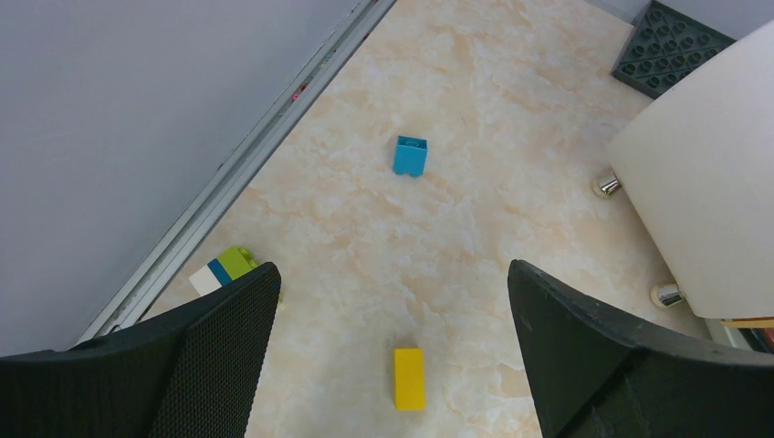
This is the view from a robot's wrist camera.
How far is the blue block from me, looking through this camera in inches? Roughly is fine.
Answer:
16
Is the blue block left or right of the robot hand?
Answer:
right
